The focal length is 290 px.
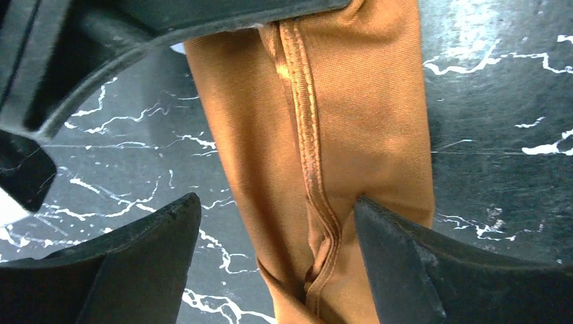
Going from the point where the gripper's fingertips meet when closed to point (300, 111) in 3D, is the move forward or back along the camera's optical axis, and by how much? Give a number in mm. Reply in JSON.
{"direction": "back", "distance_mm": 22}

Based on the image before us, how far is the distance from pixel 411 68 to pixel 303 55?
0.149 ft

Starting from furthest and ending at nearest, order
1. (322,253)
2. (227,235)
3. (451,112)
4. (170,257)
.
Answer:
1. (227,235)
2. (322,253)
3. (451,112)
4. (170,257)

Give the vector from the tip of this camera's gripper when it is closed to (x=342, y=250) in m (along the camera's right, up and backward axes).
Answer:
(0.034, -0.026, -0.001)

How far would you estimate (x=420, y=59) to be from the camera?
120 mm

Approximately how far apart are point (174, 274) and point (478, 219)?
14.0 cm

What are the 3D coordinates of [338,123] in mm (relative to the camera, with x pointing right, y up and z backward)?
(25, 18, -129)

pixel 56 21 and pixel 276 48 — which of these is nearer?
pixel 56 21

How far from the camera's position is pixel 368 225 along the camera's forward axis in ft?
0.40

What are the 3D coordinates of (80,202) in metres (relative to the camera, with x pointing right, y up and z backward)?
(-0.158, -0.030, -0.227)

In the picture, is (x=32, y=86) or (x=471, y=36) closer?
(x=32, y=86)

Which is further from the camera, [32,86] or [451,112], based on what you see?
[451,112]

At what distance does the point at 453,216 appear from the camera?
0.14 m

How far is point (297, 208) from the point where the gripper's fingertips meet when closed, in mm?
14

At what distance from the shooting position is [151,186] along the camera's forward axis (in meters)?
0.20

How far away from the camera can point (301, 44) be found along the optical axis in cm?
11.8

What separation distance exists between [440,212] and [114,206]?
0.22 meters

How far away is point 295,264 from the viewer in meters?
0.17

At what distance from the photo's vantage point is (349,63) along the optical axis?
0.12 metres

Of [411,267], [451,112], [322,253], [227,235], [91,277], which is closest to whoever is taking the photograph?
[91,277]

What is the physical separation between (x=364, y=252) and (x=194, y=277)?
14.2 centimetres

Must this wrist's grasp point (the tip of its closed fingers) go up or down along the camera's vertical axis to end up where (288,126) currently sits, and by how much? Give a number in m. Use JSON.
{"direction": "up", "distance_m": 0.037}

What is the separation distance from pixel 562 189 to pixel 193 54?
0.579 ft

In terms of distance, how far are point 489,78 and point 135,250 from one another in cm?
14.5

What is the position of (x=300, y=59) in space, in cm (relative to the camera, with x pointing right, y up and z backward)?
(0.8, 4.3, -12.1)

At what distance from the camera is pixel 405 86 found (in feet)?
0.41

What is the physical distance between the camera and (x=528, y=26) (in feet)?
0.36
